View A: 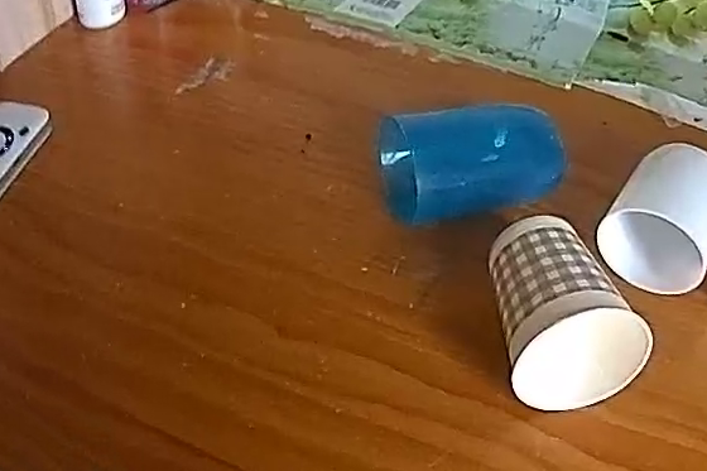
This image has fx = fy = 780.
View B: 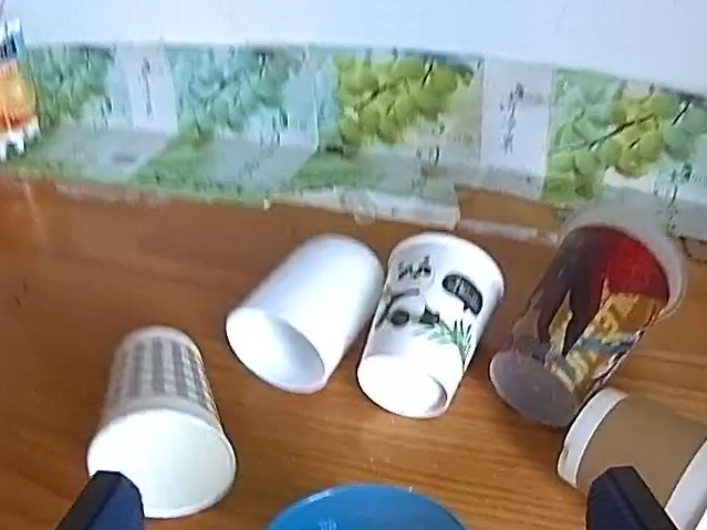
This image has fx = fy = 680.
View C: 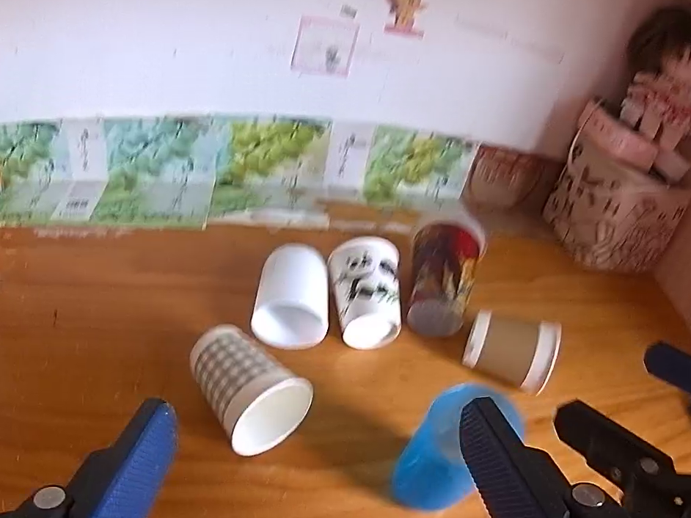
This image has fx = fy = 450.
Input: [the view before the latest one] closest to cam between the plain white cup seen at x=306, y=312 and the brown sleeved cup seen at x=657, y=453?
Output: brown sleeved cup
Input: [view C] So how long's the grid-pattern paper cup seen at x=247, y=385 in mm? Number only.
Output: 100
